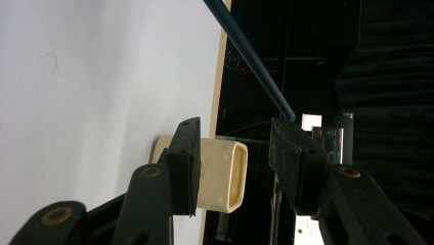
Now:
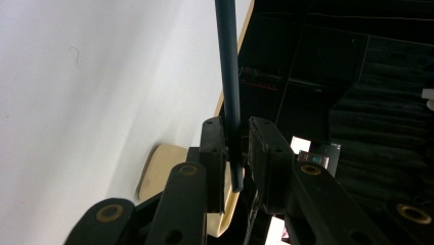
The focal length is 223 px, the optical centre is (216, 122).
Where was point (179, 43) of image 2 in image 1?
[158, 36]
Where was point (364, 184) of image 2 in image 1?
[386, 148]
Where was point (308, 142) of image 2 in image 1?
[319, 117]
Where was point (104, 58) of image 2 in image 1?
[84, 60]
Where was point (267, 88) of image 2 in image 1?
[268, 72]
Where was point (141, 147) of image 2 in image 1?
[142, 142]
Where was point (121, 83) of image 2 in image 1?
[106, 82]
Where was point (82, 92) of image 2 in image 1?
[68, 95]
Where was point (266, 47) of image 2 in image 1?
[258, 31]
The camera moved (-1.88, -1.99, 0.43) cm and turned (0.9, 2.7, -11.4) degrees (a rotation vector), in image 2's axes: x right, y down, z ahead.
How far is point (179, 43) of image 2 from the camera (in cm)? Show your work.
Match in image 1: (158, 36)
Lens distortion: small
Corrected for the turn = (158, 36) rotated by (-0.9, -2.7, 11.4) degrees = (165, 28)
Parallax in y = 28 − 43 = -15 px
Pixels from centre = 28 − 122 = -94 px
Depth = (focal length × move down − pixels from centre × move ahead) / parallax = (223 × (-1.99) − (-94) × 0.43) / (-15) = (-443.77 − (-40.42)) / (-15) = -403.35 / (-15) = 26.9 cm
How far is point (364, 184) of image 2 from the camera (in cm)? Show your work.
Match in image 1: (386, 148)
Lens distortion: small
Corrected for the turn = (386, 148) rotated by (-0.9, -2.7, 11.4) degrees = (362, 182)
Parallax in x = 362 − 364 = -2 px, too small to triangulate
Depth ≈ 171.2 cm
